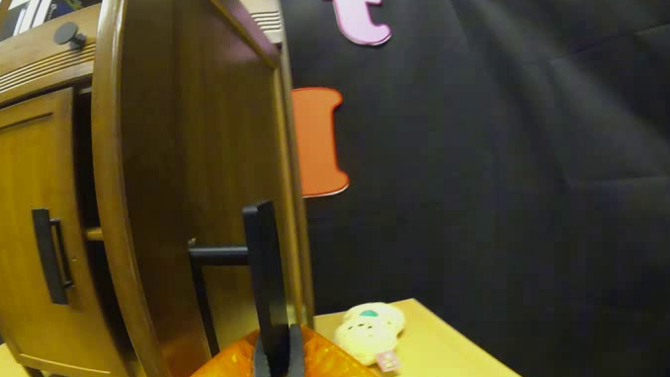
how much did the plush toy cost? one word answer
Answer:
unknown
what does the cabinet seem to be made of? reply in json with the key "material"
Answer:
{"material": "wood"}
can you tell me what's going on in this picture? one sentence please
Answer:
a gripper camera is looking at a wooden cabinet with black handles and an open door, next to a black backdrop with colorful letter cutouts and a small pale yellow plush toy.
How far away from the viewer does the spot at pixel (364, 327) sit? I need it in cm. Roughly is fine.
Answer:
About 60 cm from the camera.
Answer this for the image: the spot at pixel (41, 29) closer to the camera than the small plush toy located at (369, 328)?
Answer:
Yes
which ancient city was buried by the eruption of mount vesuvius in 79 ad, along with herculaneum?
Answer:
it was pompeii.
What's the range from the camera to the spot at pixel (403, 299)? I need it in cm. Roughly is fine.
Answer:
I'd estimate 91 cm.
